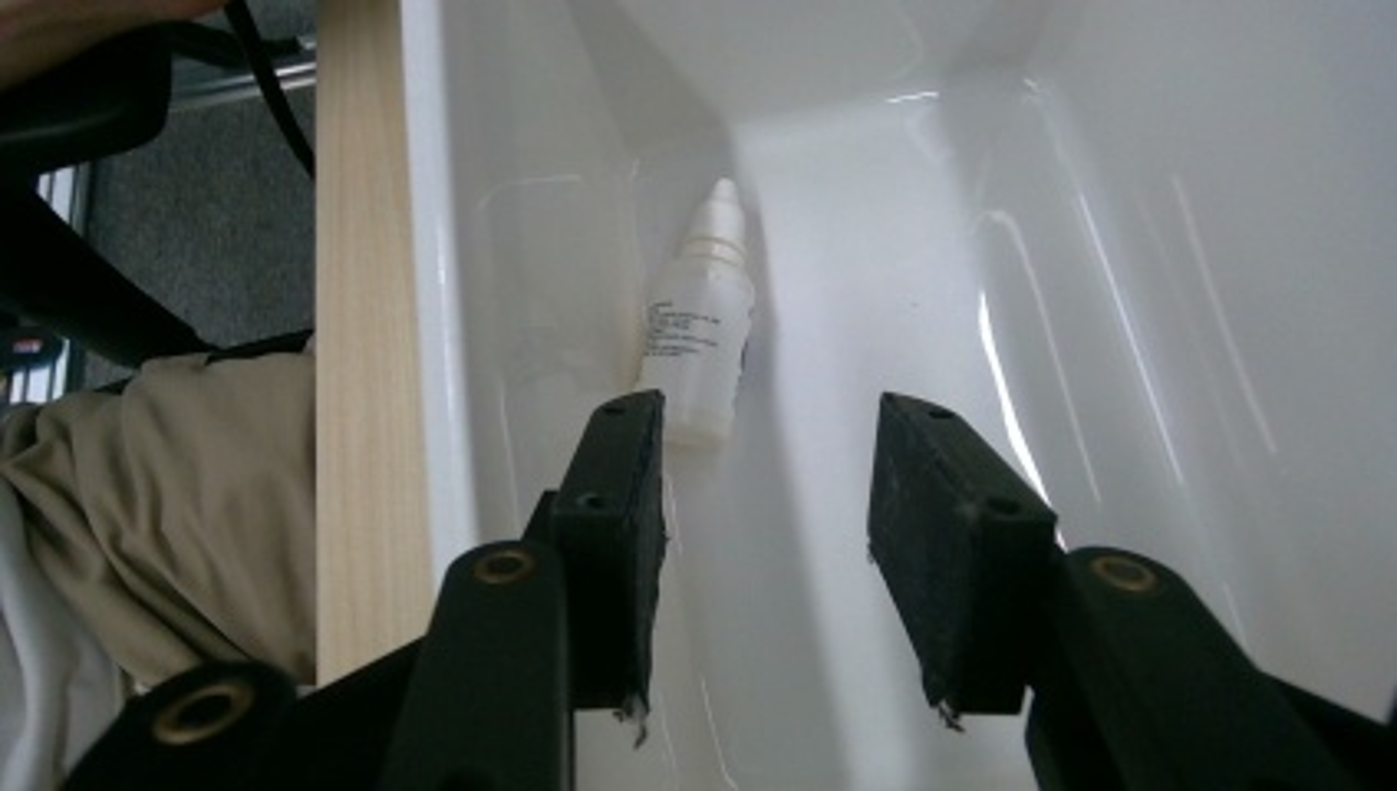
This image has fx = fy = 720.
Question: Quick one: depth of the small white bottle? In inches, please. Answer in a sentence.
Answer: The estimated depth of the small white bottle from the camera is 8.3 inches.

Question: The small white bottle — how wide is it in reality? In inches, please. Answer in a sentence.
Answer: From the image, the width of the small white bottle is estimated at 1.2 inches.

